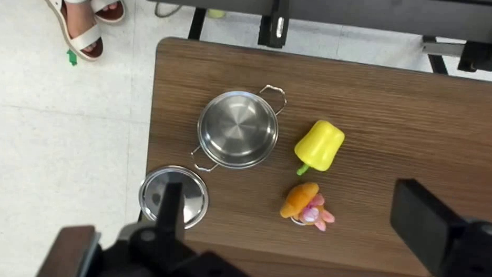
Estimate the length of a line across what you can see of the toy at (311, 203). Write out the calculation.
Physical size ≈ 5.5 cm
Endpoints: (304, 223), (318, 185)
Size in pixels = √((318 − 304)² + (223 − 185)²) = 40 px
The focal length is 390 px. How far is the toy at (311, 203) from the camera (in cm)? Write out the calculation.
Distance = focal length × physical size ÷ size in pixels = 390 × 5.5 ÷ 40 = 53.6 cm
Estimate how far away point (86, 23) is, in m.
1.102
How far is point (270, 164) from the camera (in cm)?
53.2
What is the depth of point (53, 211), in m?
1.409
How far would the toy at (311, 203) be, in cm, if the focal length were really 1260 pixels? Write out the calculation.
Distance = focal length × physical size ÷ size in pixels = 1260 × 5.5 ÷ 40 = 173.2 cm
